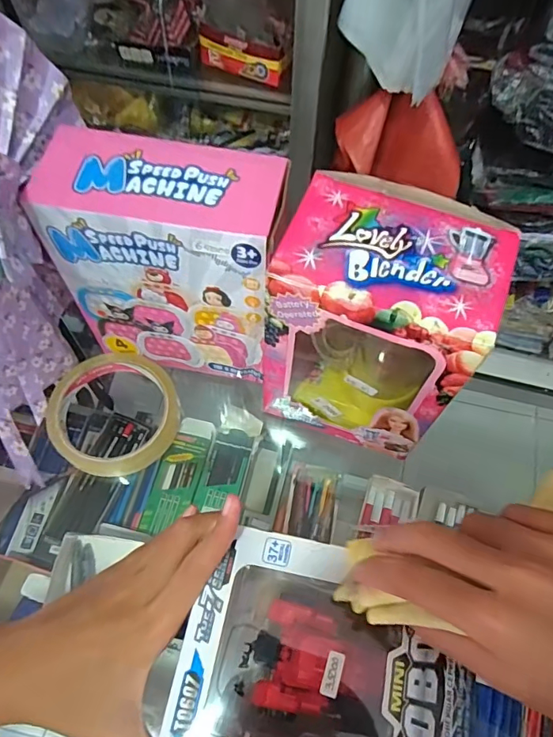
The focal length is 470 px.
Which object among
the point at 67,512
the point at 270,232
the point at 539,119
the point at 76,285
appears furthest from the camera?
the point at 539,119

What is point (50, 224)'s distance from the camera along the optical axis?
0.266 metres

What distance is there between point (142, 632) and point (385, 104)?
89.6cm

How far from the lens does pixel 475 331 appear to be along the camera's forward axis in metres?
0.217

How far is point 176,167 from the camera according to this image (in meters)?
0.269

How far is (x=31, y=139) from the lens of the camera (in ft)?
0.936

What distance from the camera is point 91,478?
0.506 meters

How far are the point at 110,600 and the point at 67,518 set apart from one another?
0.950 feet

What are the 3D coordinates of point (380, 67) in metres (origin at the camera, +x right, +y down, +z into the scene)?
(0.158, -0.440, 0.812)

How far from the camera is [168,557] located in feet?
0.797

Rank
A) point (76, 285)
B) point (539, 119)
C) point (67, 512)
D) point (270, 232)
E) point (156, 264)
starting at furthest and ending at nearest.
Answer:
point (539, 119)
point (67, 512)
point (76, 285)
point (156, 264)
point (270, 232)

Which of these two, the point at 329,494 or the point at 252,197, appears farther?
the point at 329,494

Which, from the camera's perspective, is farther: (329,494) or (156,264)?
(329,494)

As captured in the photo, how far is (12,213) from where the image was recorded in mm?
252

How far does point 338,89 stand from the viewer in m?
1.150

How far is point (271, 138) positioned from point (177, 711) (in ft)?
3.693

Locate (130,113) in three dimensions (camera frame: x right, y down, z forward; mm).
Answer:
(-335, -556, 1193)

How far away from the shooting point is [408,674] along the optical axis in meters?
0.210

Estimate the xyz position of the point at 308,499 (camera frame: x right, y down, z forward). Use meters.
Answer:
(0.036, 0.154, 0.518)

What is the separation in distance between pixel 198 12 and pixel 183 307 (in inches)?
33.01

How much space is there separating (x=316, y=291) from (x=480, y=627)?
158 mm

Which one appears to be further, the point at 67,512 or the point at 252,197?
the point at 67,512

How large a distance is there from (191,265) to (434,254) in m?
0.127
